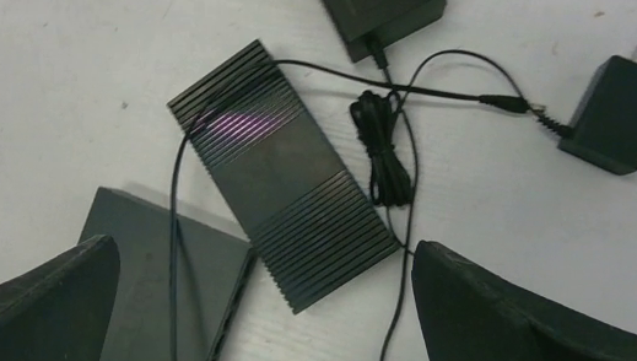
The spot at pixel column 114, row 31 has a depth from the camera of 339 mm.
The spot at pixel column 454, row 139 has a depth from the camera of 303 mm.
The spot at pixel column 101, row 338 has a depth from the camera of 131 mm.
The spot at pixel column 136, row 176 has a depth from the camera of 327 mm.
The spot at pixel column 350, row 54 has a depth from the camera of 297 mm.
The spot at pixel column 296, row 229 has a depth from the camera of 283 mm.
